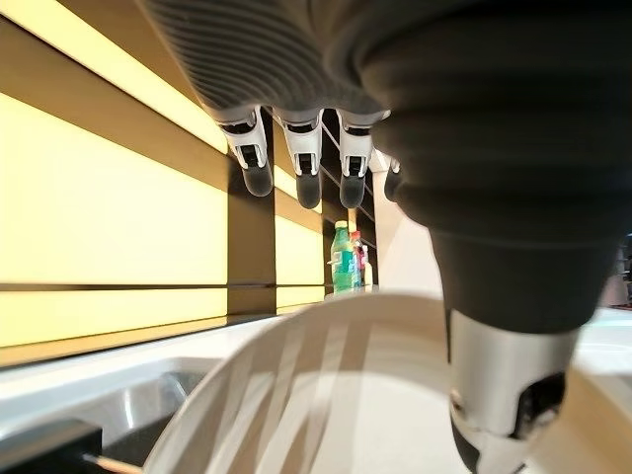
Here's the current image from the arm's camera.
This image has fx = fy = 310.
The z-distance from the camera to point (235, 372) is 14 centimetres.
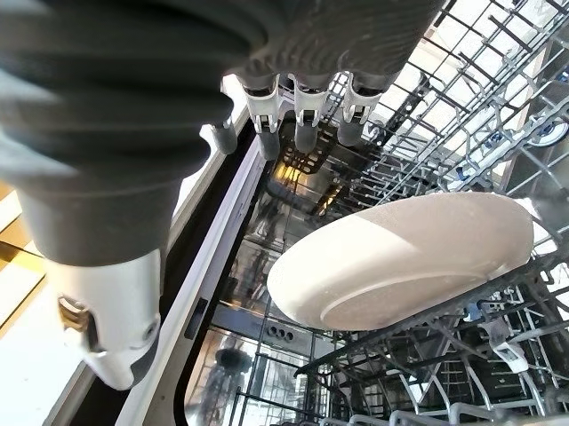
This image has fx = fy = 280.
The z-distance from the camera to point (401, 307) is 21 centimetres.
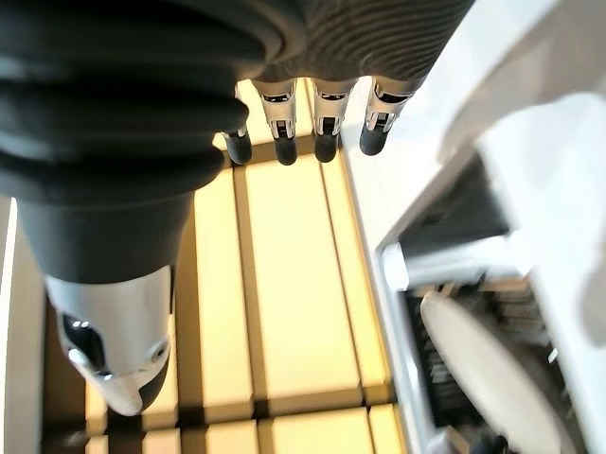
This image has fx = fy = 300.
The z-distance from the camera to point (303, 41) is 6 centimetres.
